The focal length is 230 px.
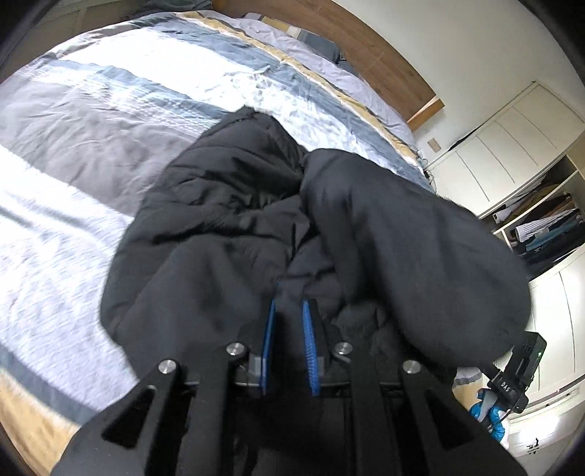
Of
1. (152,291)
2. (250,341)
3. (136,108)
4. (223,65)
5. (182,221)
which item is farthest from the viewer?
(223,65)

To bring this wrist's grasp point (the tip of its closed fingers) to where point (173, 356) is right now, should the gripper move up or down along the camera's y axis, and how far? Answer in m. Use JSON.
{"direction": "down", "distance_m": 0.019}

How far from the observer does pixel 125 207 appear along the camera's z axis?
0.169 metres

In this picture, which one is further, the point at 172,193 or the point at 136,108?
the point at 136,108

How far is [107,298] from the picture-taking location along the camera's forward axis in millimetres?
104

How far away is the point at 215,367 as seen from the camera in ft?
0.205

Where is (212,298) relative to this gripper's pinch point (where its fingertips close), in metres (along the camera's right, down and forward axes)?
(-0.044, -0.006, -0.011)

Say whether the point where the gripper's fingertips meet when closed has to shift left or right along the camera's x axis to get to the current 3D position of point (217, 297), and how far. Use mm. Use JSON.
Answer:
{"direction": "left", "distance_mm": 41}

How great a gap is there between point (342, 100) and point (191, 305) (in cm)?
113.0

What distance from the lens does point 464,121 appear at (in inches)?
53.84

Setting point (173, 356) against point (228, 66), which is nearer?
point (173, 356)

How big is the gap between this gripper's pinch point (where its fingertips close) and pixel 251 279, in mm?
28

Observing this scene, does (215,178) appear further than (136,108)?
No

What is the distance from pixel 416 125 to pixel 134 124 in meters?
1.982

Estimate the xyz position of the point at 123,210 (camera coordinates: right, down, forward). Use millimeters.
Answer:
(-157, -35, 167)

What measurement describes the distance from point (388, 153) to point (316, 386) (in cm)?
97.0

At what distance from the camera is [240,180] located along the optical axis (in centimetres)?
17.2

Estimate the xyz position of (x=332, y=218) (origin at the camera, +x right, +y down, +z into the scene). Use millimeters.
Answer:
(30, -21, 160)

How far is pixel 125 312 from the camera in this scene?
0.102 meters

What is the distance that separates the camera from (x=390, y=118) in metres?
1.172

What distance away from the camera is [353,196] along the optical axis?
0.151 metres

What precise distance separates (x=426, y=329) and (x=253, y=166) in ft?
0.564

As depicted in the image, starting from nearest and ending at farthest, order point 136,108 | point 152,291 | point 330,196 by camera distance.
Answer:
point 152,291 < point 330,196 < point 136,108

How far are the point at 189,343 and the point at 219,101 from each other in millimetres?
394

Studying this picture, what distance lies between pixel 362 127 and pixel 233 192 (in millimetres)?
860

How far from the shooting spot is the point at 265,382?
0.205ft

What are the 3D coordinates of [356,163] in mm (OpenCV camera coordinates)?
(54, -68, 168)
